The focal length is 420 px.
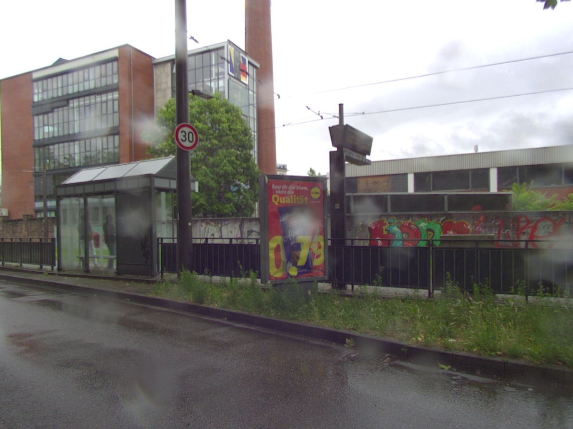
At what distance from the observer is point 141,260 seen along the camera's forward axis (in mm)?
10531

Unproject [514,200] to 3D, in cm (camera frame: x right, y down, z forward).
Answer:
(895, -51, 1663)

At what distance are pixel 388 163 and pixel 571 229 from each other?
998 cm

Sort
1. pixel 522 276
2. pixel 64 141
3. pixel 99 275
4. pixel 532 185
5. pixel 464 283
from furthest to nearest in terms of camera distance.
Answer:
pixel 64 141
pixel 532 185
pixel 99 275
pixel 464 283
pixel 522 276

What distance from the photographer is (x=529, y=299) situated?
6.30 m

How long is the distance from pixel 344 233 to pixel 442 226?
9758 mm

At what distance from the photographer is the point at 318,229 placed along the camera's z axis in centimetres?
756

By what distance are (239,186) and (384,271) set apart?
26476mm

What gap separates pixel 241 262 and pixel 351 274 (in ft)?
8.28

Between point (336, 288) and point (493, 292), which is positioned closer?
point (493, 292)

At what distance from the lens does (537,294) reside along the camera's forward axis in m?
6.43

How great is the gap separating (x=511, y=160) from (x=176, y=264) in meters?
18.3

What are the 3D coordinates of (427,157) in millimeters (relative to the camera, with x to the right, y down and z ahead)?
(7622, -2986, 22863)

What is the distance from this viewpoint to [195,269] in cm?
958

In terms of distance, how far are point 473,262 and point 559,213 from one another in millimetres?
11093

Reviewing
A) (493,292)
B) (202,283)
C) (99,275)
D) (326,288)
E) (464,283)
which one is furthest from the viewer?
(99,275)

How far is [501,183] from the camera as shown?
70.8 ft

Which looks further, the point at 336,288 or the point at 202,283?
the point at 202,283

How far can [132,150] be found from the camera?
1492 inches

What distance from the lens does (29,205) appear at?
1704 inches

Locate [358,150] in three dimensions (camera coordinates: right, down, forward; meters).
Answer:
(1.53, -1.32, 8.99)

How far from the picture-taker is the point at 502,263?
22.0ft

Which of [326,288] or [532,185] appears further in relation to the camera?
[532,185]
